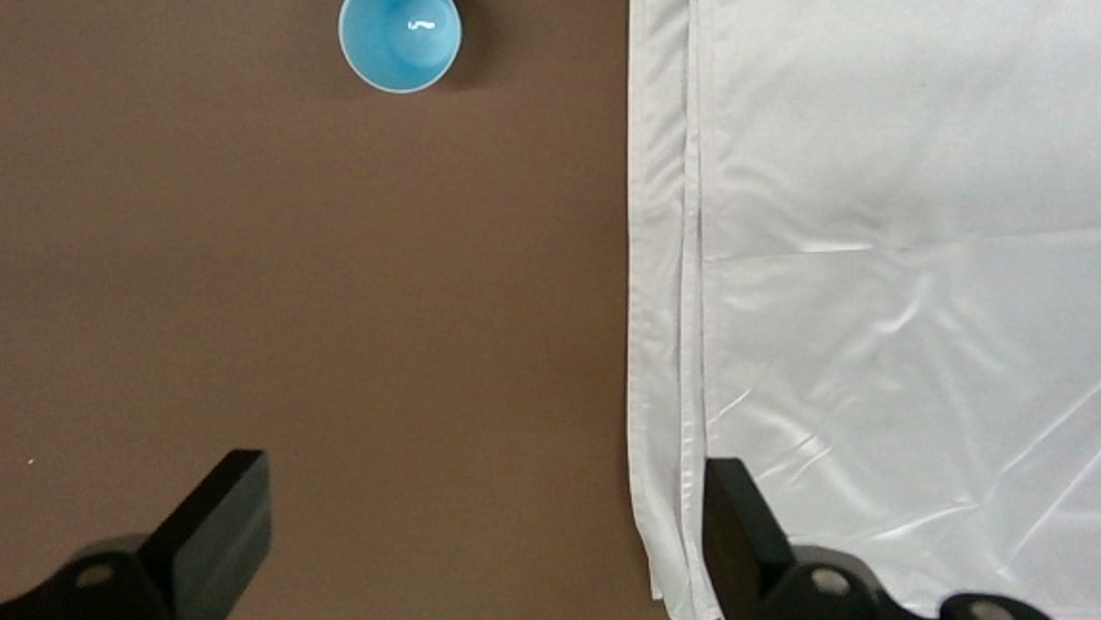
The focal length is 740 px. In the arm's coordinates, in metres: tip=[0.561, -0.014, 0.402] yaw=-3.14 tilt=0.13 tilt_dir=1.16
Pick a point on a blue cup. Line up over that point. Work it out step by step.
Blue cup: pixel (399, 21)
Spot straight below the gripper: (549, 183)
Gap right in the picture ~ -0.107 m
Gap up in the picture ~ 0.122 m
Picture right, in the arm's axes = (cos(yaw), sin(yaw)) = (cos(-3.14), sin(-3.14)) = (-1.000, -0.002)
Picture up, in the arm's axes = (-sin(yaw), cos(yaw)) = (0.002, -1.000)
Move = gap right * picture right + gap up * picture up = -0.107 * (-1.000, -0.002) + 0.122 * (0.002, -1.000) = (0.107, -0.122) m
Goal = tip + move = (0.561, -0.014) + (0.107, -0.122) = (0.668, -0.136) m
Distance to move = sqrt(0.107**2 + (-0.122)**2) = 0.162 m
Already lined up (within 0.02 m)? 0.162 >= 0.02, so no
